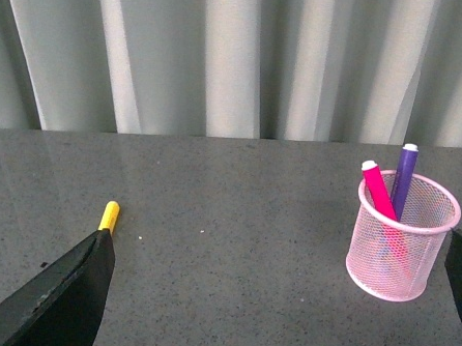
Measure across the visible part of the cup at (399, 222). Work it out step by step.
Physical span ~ 12.5 cm
Endpoints: (366, 290), (422, 176)
Span in pixels = sqrt((422 - 366)**2 + (290 - 176)**2) = 127 px
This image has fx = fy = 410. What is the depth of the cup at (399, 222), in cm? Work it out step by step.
Depth = focal length * physical span / span in pixels = 410 * 12.5 / 127 = 40.4 cm
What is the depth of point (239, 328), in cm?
36.3
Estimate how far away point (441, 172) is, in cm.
60.8
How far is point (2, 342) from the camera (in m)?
0.063
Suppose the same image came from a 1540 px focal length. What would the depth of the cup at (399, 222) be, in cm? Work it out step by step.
Depth = focal length * physical span / span in pixels = 1540 * 12.5 / 127 = 151.6 cm
